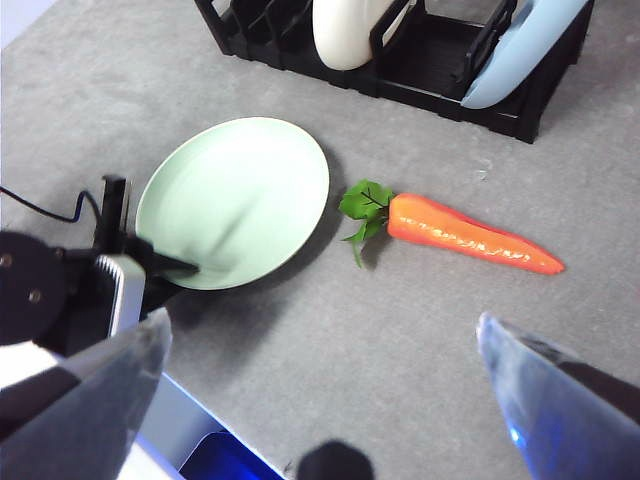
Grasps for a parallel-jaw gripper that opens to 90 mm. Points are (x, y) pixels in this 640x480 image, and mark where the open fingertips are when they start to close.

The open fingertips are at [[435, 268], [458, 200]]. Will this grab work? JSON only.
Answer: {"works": true}

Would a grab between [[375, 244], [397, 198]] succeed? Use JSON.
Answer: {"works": false, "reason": "slips"}

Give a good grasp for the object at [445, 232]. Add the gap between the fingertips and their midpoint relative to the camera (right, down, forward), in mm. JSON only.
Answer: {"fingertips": [[463, 268], [479, 217]], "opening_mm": 49, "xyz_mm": [119, 3, 375]}

